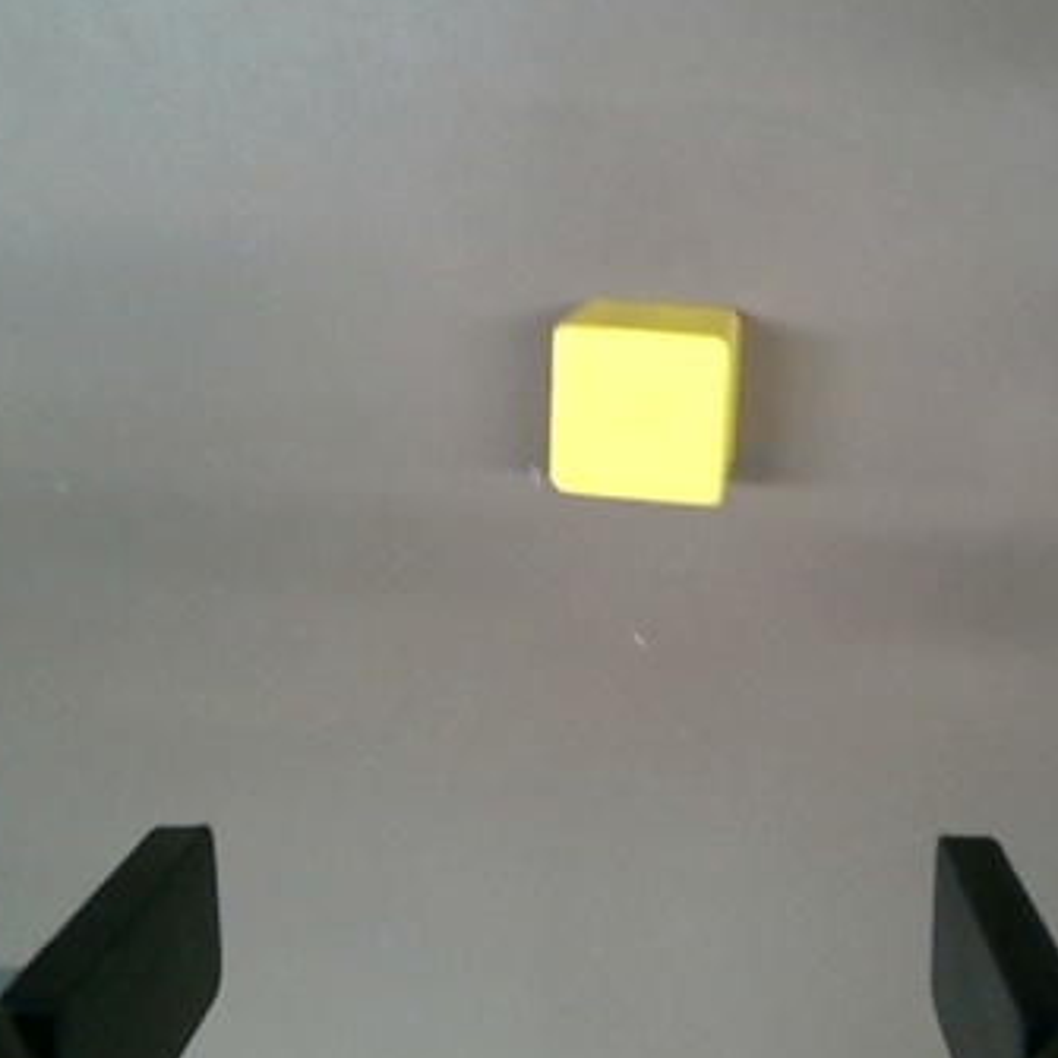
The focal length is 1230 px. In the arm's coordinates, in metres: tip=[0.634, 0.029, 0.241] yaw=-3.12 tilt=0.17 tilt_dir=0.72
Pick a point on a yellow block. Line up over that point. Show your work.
Yellow block: at (642, 408)
Spot straight below the gripper: (713, 480)
Gap right in the image ≈ -0.020 m
Gap up in the image ≈ 0.020 m
Image right, in the arm's axes = (cos(yaw), sin(yaw)) = (cos(-3.12), sin(-3.12)) = (-1.000, -0.022)
Image up, in the arm's axes = (-sin(yaw), cos(yaw)) = (0.022, -1.000)
Move = gap right × image right + gap up × image up = -0.020 × (-1.000, -0.022) + 0.020 × (0.022, -1.000) = (0.020, -0.020) m
Goal = tip + move = (0.634, 0.029) + (0.020, -0.020) = (0.654, 0.009) m
Length of the move = √(0.020² + (-0.020)²) = 0.028 m
Lined up before moving (within 0.02 m)? 0.028 ≥ 0.02, so no
